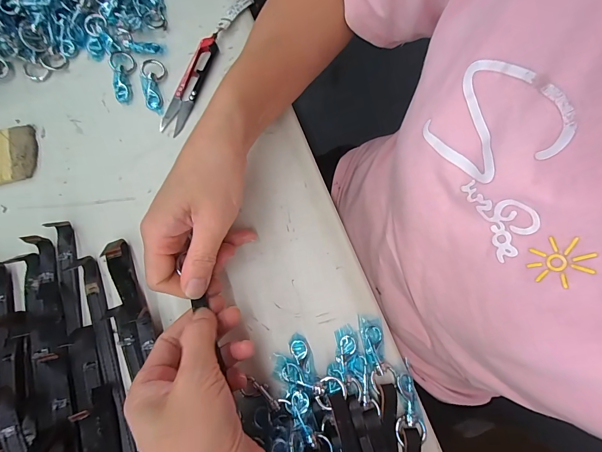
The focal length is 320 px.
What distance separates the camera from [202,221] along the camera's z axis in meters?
0.217

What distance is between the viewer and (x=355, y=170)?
0.413 m

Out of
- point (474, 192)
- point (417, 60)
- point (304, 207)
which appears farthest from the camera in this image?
point (417, 60)

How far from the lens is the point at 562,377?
0.625 feet

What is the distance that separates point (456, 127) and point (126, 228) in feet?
0.905

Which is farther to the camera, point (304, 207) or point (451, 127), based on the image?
point (304, 207)

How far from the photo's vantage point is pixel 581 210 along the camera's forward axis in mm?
173

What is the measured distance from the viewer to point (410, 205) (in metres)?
0.268

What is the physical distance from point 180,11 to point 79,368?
0.353 metres

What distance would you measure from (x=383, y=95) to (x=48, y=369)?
1.520ft

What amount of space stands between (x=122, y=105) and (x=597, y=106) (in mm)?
362

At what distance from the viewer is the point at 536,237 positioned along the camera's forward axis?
7.84 inches

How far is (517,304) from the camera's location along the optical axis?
0.662 feet

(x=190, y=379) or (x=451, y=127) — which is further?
(x=451, y=127)

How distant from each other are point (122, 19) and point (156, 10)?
3.5 centimetres

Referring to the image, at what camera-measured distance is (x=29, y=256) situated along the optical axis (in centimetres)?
26.9

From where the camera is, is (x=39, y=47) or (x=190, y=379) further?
(x=39, y=47)

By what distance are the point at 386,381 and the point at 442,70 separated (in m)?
0.235

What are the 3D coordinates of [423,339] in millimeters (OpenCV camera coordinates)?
(127, 117, 332)

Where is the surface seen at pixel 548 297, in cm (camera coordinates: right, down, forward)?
(14.5, 4.1, 18.8)

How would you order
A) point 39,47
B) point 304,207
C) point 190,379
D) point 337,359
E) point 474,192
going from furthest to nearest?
point 39,47 → point 304,207 → point 337,359 → point 474,192 → point 190,379

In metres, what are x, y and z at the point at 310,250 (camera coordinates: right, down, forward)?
(0.008, 0.021, 0.278)

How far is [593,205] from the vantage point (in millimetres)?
168
